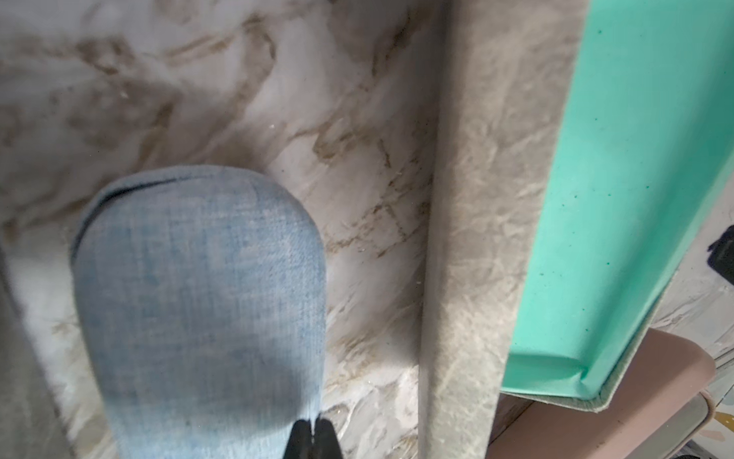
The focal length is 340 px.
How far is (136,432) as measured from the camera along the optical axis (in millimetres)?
74

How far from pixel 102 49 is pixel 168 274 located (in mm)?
51

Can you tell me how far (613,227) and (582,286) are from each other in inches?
0.98

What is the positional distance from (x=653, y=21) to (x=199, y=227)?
0.131 meters

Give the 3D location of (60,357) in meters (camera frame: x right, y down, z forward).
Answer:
(-0.095, 0.037, 0.090)

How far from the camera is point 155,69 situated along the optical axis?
7.6 cm

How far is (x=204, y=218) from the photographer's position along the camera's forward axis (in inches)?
2.68

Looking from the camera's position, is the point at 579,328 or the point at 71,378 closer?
the point at 71,378

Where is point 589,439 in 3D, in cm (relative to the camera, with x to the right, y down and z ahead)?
(12.5, 11.3, 21.2)

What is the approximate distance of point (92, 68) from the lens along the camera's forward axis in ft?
0.230

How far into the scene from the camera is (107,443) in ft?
0.360

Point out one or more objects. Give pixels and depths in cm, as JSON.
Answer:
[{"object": "closed light-blue case", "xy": [199, 321], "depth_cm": 7.2}]

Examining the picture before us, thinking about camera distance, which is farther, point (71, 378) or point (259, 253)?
point (71, 378)

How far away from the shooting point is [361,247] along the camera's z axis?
131 millimetres

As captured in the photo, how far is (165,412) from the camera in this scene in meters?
0.075

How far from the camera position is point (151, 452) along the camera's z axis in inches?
3.05

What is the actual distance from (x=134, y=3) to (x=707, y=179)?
0.164m

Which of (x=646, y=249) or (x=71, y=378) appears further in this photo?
(x=646, y=249)
